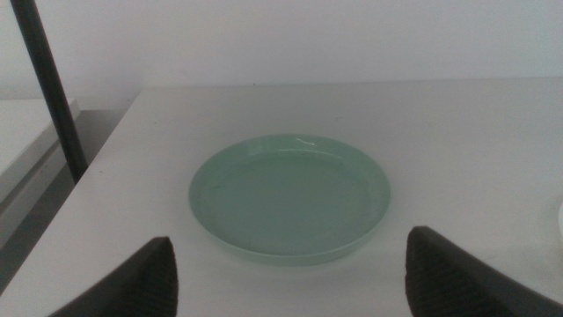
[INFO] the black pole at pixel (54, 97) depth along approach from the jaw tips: 29.1 centimeters.
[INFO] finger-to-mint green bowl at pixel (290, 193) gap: 27.1 centimeters.
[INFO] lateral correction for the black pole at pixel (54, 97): Left.
